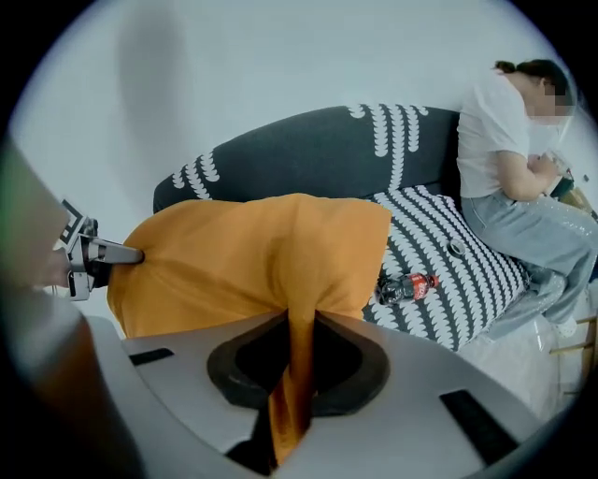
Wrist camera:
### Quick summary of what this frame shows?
A gripper holds an orange cloth over a black and white patterned sofa, with a cola bottle on the seat and a person in a white T-shirt sitting at the right.

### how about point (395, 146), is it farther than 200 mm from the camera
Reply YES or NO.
YES.

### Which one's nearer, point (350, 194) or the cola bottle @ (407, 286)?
cola bottle @ (407, 286)

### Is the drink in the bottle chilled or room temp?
I can't tell the drink's temperature from a photo.

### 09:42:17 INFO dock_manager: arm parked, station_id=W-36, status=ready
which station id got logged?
W-36

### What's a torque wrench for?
It tightens bolts or nuts to a specific torque.

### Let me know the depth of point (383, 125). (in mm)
328

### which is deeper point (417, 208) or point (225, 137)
point (417, 208)

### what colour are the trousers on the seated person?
Light blue

